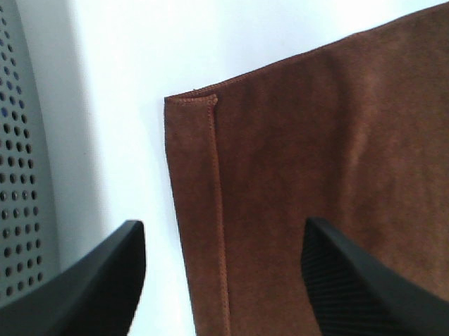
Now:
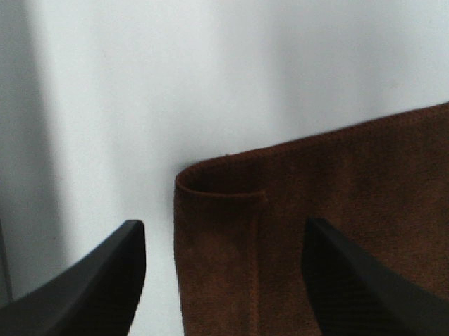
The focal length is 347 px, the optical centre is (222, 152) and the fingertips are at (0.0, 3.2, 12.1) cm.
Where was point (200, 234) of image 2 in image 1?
[180, 129]
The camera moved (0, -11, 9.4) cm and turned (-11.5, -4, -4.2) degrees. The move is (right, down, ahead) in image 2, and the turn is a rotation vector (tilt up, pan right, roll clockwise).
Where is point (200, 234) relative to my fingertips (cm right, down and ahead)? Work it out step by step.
Same point in image 1: (180, 129)
Lens distortion: small
Corrected for the turn = (180, 129) rotated by (11.5, 4, 4.2) degrees = (208, 55)
Disparity in y = 55 − 234 = -179 px
Pixels from centre = 55 − 152 = -97 px
Depth = (focal length × move down − pixels from centre × move ahead) ÷ disparity = (347 × (-11) − (-97) × 9.4) ÷ (-179) = (-3817 − (-911.8)) ÷ (-179) = -2905.2 ÷ (-179) = 16.2 cm
Right of the camera = (x − centre x) × depth ÷ focal length = (200 − 222) × 16.2 ÷ 347 = -1.0 cm
Down from the camera = (y − centre y) × depth ÷ focal length = (234 − 152) × 16.2 ÷ 347 = 3.8 cm
Offset = (right, down, depth) − fingertips = (-1.0, 3.8, 16.2) − (0.0, 3.2, 12.1) = (-1.0, 0.6, 4.1) cm
Between the fingers? no
